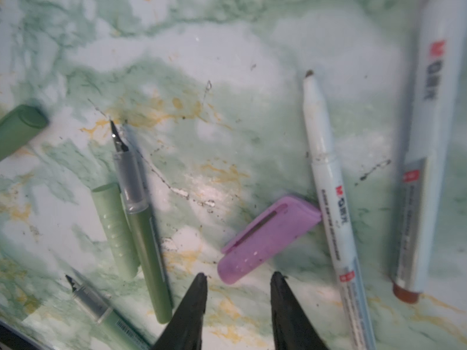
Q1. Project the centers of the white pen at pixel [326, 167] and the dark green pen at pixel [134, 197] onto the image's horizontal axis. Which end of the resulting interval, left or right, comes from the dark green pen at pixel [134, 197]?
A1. left

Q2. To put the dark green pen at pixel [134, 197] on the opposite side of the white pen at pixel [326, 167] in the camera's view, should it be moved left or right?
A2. right

